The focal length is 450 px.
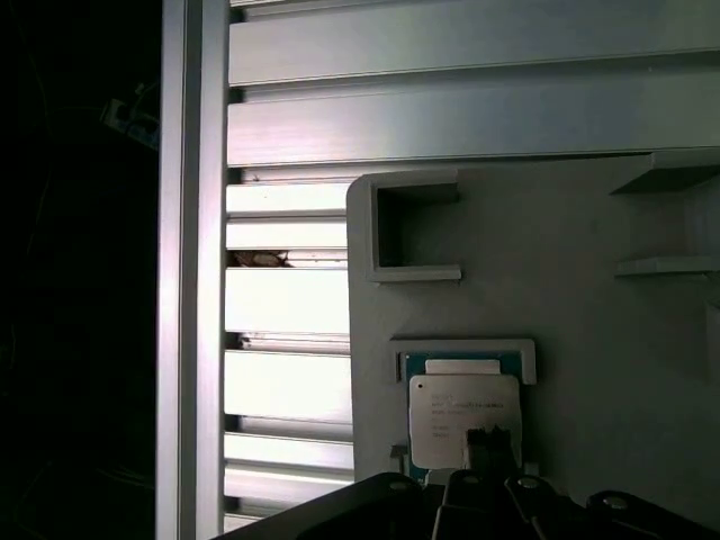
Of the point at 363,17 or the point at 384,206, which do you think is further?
the point at 363,17

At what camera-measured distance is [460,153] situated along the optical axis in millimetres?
191

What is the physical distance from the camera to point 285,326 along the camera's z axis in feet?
0.682

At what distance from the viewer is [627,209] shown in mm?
170

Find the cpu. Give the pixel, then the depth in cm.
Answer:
[464, 411], 16.9 cm

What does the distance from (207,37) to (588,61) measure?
0.577 ft

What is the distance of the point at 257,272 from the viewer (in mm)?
212

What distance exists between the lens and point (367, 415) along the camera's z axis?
18.9cm

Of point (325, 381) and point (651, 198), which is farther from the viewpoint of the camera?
point (325, 381)

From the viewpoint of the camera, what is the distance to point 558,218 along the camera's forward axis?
17.5cm

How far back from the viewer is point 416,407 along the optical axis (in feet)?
0.570

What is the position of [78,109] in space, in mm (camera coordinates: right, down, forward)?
(-792, -478, 1248)

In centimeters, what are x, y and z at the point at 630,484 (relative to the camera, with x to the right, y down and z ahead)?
(10.3, 7.7, 16.6)

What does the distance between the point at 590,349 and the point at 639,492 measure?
55 mm

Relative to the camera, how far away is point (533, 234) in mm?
177

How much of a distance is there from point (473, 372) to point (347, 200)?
8.8 centimetres

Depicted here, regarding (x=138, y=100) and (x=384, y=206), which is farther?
(x=138, y=100)

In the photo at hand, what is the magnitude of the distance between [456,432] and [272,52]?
0.623 ft
